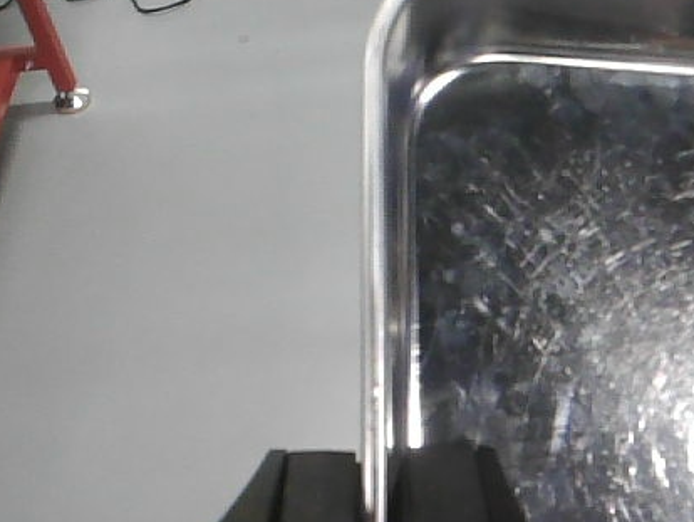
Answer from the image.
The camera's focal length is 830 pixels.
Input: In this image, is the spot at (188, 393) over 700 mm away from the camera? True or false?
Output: True.
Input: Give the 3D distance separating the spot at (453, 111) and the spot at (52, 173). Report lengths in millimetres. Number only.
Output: 1743
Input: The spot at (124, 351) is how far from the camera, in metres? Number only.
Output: 1.44
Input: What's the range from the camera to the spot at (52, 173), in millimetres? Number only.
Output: 1808
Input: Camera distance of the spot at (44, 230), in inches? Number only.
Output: 66
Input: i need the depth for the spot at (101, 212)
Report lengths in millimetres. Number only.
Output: 1690
